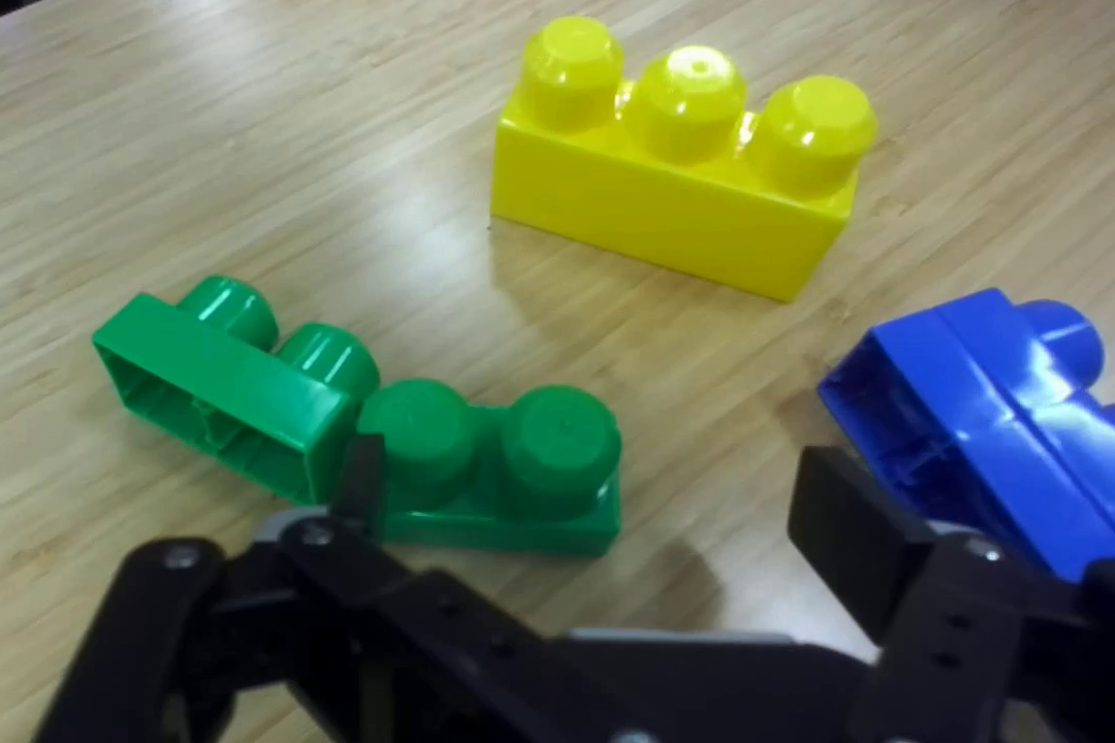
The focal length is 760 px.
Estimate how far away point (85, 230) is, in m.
0.233
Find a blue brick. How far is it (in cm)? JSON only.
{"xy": [994, 423], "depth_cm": 16.7}
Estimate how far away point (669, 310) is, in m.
0.219
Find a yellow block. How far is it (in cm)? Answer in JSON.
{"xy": [670, 201], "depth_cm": 20.5}
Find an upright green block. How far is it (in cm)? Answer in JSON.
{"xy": [510, 521], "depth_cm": 16.8}
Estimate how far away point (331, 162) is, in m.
0.247
